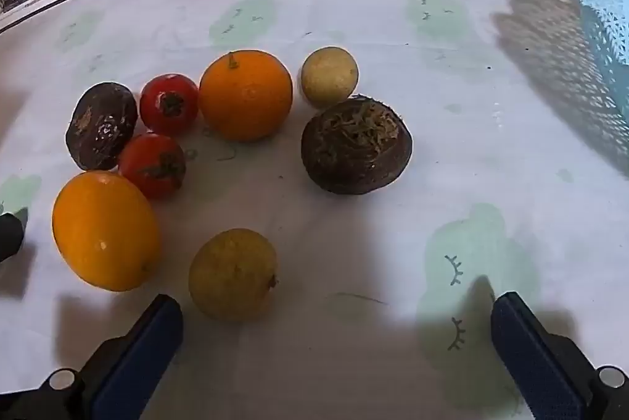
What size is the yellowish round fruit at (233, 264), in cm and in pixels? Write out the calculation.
Actual size ≈ 2.7 cm
Endpoints: (229, 321), (236, 228)
Apparent size = √((236 - 229)² + (321 - 228)²) = 93 px
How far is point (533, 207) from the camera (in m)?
0.133
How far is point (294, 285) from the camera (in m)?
0.119
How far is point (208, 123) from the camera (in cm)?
14.7
